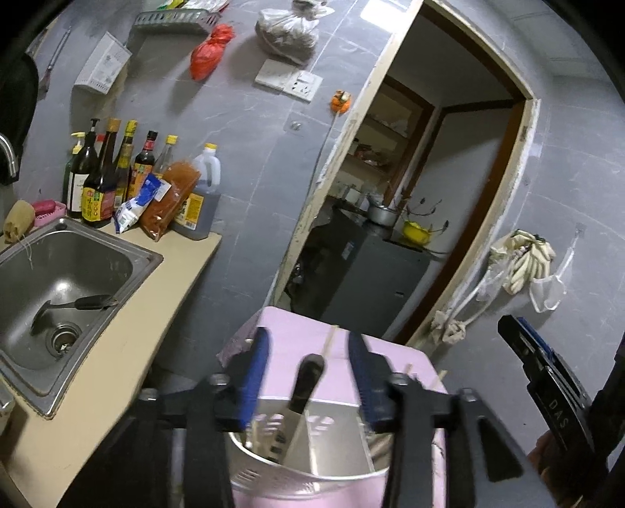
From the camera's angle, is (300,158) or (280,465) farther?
(300,158)

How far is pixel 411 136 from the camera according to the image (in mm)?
1692

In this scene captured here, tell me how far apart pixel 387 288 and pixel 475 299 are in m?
0.583

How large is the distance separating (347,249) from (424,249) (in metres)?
0.506

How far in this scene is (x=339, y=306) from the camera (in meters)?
1.316

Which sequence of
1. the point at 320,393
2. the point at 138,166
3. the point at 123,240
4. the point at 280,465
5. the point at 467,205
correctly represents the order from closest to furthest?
1. the point at 280,465
2. the point at 320,393
3. the point at 123,240
4. the point at 138,166
5. the point at 467,205

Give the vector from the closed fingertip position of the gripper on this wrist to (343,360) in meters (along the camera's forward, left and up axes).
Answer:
(0.303, -0.066, -0.133)

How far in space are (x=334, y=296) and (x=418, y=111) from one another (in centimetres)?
179.8

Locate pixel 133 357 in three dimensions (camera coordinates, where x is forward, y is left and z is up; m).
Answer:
(0.244, 0.234, -0.113)

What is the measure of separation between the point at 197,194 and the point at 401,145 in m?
1.905

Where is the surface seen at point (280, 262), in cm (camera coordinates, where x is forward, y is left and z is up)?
(76.5, 9.0, 3.2)

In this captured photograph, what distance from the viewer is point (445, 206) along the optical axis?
52.20 inches

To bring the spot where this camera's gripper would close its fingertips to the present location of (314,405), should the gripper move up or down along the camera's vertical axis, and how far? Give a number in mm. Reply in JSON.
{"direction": "down", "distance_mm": 86}

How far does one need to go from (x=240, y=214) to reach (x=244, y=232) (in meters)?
0.056

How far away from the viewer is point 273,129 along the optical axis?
1.881 feet

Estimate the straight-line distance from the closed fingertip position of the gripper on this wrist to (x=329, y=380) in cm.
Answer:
28.8

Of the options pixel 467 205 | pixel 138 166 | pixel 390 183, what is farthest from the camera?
pixel 390 183

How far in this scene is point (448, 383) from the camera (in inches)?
34.78

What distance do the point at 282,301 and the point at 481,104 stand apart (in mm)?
2178

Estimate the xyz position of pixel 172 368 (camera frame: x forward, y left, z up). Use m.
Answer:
(0.928, 0.633, -0.447)

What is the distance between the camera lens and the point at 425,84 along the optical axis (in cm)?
143.2

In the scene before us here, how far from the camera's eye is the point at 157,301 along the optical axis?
1.158 feet

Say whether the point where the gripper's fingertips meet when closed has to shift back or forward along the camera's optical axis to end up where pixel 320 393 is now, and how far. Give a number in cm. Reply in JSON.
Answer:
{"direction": "forward", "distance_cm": 21.2}

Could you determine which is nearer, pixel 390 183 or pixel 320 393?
pixel 320 393

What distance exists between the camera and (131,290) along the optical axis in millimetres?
331

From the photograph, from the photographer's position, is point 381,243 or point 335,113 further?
point 381,243

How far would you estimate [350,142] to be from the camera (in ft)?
2.055
